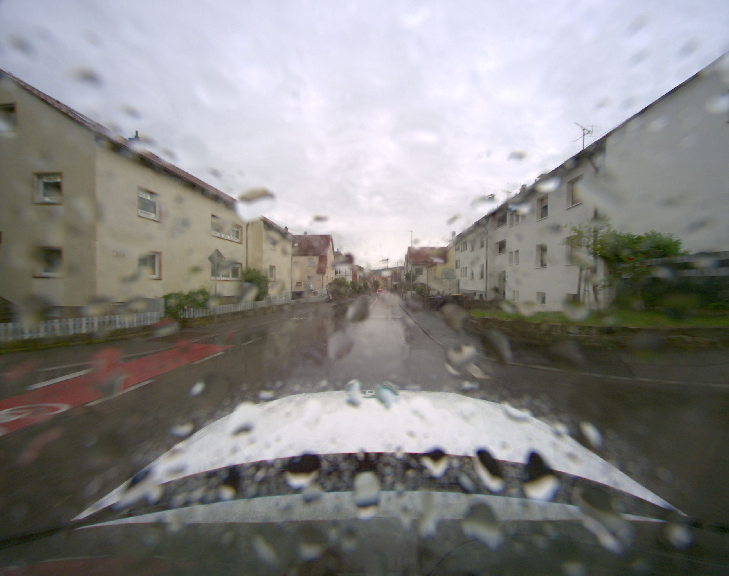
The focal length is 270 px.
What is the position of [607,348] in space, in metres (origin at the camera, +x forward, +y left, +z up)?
(5.66, -4.93, -1.27)

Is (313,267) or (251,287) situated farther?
(313,267)

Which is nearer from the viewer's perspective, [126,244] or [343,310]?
[126,244]

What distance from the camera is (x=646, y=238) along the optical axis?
32.0 feet

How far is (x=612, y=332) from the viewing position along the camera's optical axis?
5.77 metres

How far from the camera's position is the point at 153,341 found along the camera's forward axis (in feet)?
23.9

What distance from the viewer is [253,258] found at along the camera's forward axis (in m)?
22.4

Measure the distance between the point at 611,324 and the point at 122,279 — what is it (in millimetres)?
16638

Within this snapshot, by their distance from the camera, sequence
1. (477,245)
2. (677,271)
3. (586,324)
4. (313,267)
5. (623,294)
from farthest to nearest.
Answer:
(313,267) > (477,245) > (623,294) > (677,271) > (586,324)

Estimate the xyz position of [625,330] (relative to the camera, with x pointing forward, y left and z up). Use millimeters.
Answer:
(5666, -5309, -910)

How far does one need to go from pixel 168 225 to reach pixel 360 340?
1244cm

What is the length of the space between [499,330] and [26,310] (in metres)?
17.3

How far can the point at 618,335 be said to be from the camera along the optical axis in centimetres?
570

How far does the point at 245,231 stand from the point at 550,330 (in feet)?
69.9

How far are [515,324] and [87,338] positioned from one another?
10.9 m

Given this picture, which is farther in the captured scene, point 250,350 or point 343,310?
point 343,310

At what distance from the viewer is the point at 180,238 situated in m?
14.7

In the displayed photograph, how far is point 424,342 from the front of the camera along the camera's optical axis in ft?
25.4

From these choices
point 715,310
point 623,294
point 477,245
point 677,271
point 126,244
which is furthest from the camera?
point 477,245

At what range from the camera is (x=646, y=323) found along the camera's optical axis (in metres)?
6.00

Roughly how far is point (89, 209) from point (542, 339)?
1598 centimetres

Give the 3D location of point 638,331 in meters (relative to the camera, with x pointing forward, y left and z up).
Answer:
(5.58, -5.51, -0.91)

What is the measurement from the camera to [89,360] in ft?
18.5
